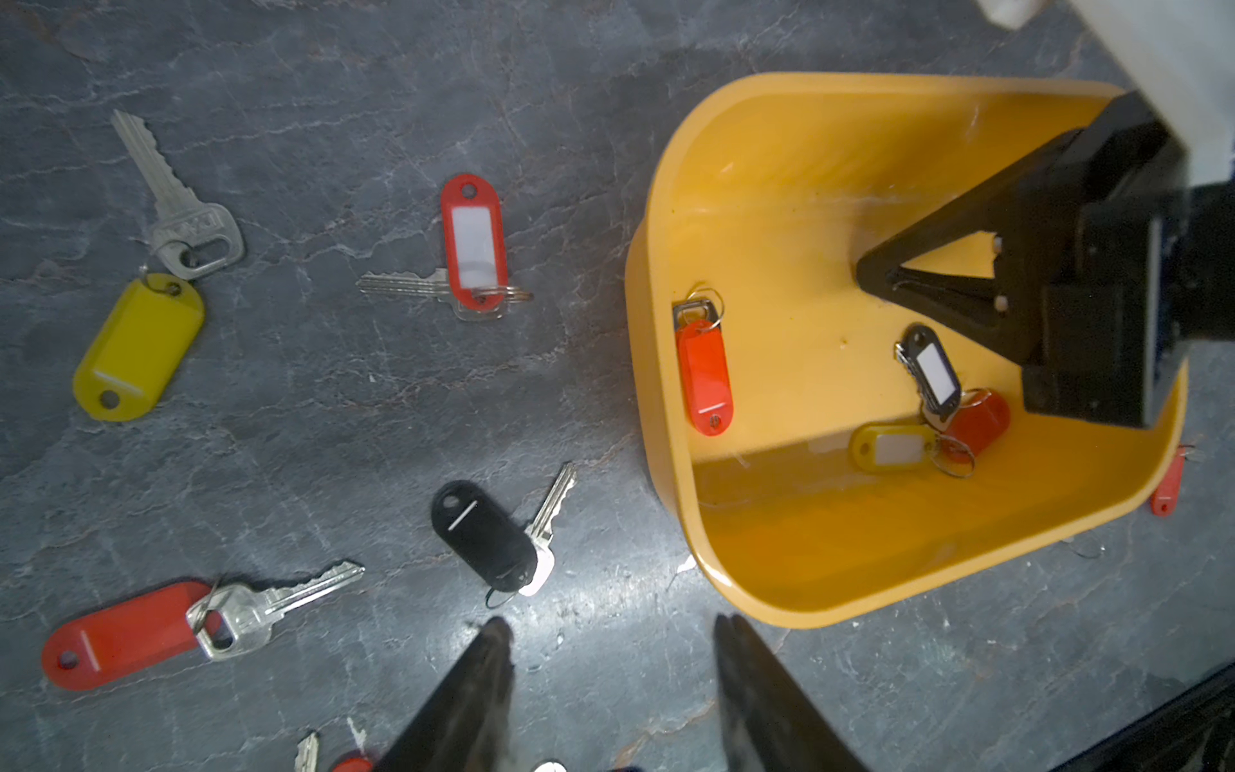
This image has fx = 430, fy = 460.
> To increase the gap between the black-tagged key located at (473, 526) and the red-tagged key located at (122, 639) by moving only the black-tagged key located at (473, 526), do I sweep it right or left in the image?
Right.
> In Hebrew reading order, which of the black-tagged key located at (473, 526) or the yellow-tagged key located at (152, 325) would be read first?
The black-tagged key.
> If two balls were rolled at equal speed straight from the camera, one to the red-tagged key located at (122, 639) and one to the yellow tag located at (885, 446), which object would be hit first, the red-tagged key located at (122, 639) or the yellow tag located at (885, 446)?
The red-tagged key.
> To pan the camera from the yellow tag located at (885, 446) toward the yellow-tagged key located at (152, 325), which way should it turn, right or left?
Left.
> Suppose a sound pulse were emitted from the camera. Which would it hit sooner, the yellow tag located at (885, 446) or the yellow-tagged key located at (152, 325)?
The yellow-tagged key.
> If a plate must go to the left of both the red tag located at (469, 197) and the yellow tag located at (885, 446) in the image, which one must it go beside, the red tag located at (469, 197) or the yellow tag located at (885, 446)?
The red tag.
